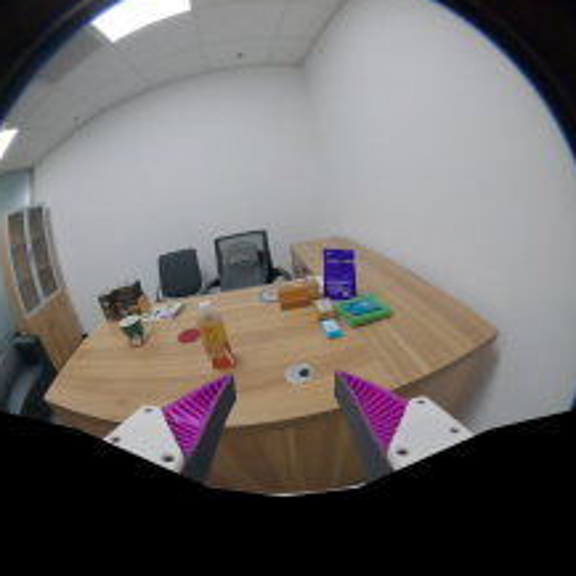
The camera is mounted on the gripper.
viewer distance to the upright purple box @ x=338, y=274: 84.1cm.
Euclidean distance the small amber vessel @ x=216, y=335 to the upright purple box @ x=338, y=274: 49.4cm.
the surface at x=211, y=261 camera depth: 207.6cm.
the surface at x=290, y=452 to the long light-wood table @ x=147, y=383 dist: 43.6cm.
depth of the long light-wood table @ x=147, y=383: 52.2cm.
range to the small amber vessel @ x=216, y=335: 55.2cm.
farther from camera (the surface at x=317, y=295 vs the surface at x=290, y=452): The surface at x=317, y=295.
farther from lens, the surface at x=441, y=147 or the surface at x=370, y=444: The surface at x=441, y=147.
